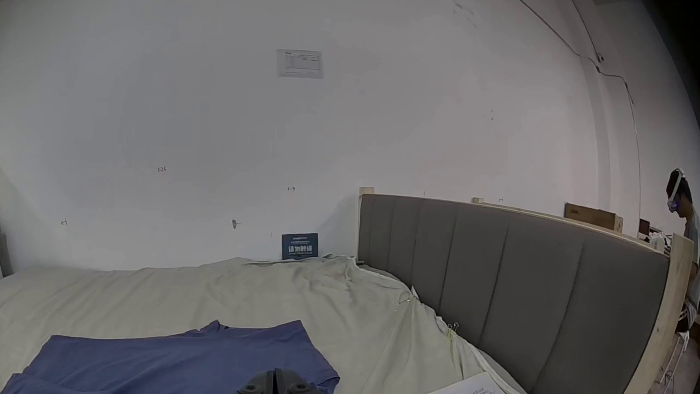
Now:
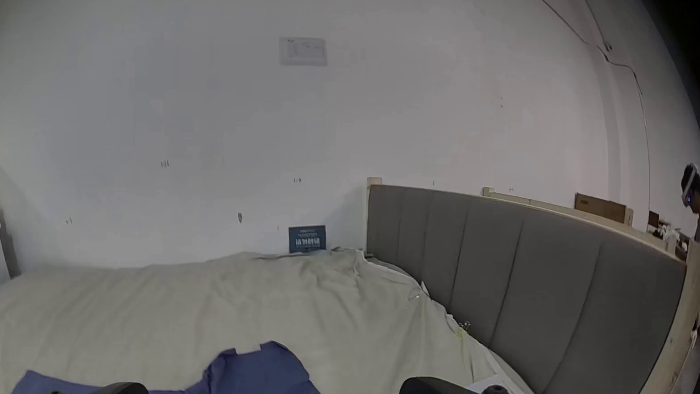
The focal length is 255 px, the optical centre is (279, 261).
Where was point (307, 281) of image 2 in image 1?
[300, 285]
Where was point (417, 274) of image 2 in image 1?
[407, 279]
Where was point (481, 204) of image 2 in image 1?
[469, 210]
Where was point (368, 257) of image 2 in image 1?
[359, 264]
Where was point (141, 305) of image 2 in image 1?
[135, 305]
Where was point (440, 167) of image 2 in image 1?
[430, 178]
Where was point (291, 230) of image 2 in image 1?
[284, 237]
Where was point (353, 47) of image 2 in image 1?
[349, 60]
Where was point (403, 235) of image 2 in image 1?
[393, 242]
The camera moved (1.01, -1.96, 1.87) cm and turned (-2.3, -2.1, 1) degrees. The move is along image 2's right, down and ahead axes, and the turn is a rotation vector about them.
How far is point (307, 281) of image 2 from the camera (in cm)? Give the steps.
Same point in image 1: (300, 285)
Lens distortion: small
Corrected for the turn = (300, 285) rotated by (2.3, 2.1, -1) degrees = (310, 274)
Shift in y = 274 − 281 = -7 px, too small to triangulate
Estimated depth ≈ 81.1 cm
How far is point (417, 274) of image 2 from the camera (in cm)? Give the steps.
Same point in image 1: (407, 279)
Lens distortion: too large to triangulate
Estimated depth ≈ 68.2 cm
